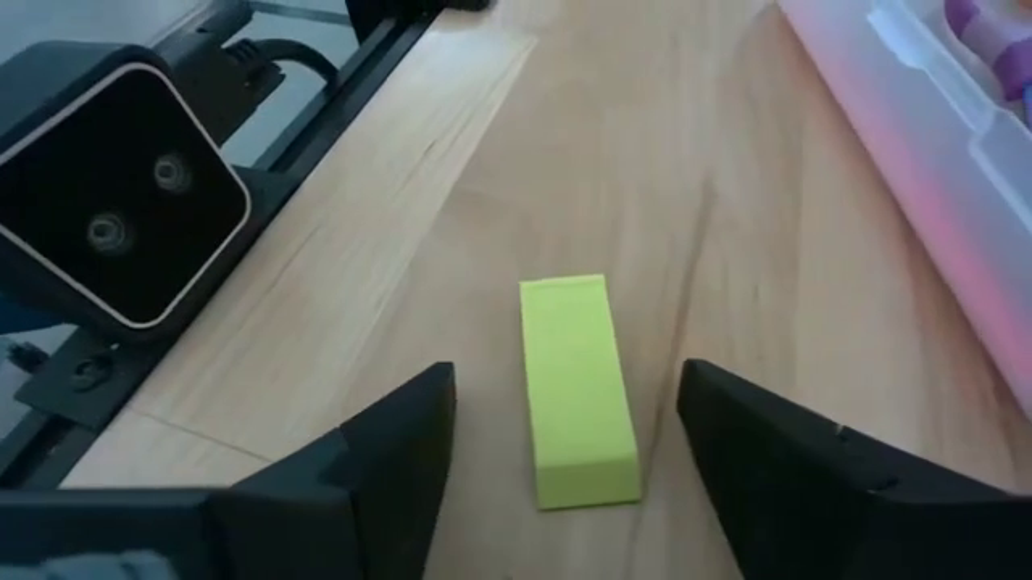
Please, the length of the yellow eraser? (in cm)
Answer:
Maybe 4.3 cm.
How wide is the yellow eraser, for grasping purposes? (in cm)
Answer:
I'd say 1.7 cm.
